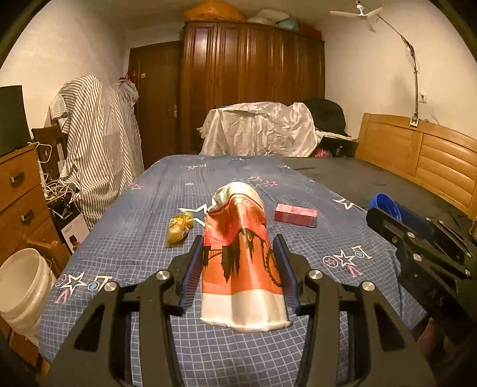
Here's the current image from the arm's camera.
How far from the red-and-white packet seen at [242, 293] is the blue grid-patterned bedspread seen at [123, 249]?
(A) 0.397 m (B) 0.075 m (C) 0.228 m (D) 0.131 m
(A) 0.397 m
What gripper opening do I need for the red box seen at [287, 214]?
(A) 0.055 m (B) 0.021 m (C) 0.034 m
(A) 0.055 m
